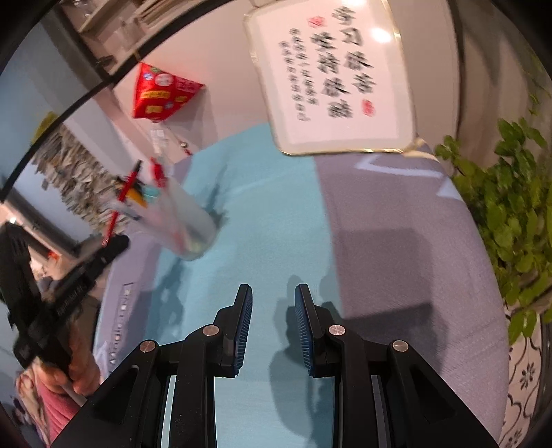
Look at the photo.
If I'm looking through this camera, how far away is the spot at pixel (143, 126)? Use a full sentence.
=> The distance from the camera to the spot at pixel (143, 126) is 0.561 m.
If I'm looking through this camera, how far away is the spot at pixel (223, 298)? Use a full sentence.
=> The distance from the camera to the spot at pixel (223, 298) is 0.211 m.
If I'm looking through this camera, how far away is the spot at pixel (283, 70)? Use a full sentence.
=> The distance from the camera to the spot at pixel (283, 70) is 0.216 m.
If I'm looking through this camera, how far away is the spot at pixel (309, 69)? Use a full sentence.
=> The distance from the camera to the spot at pixel (309, 69) is 0.202 m.
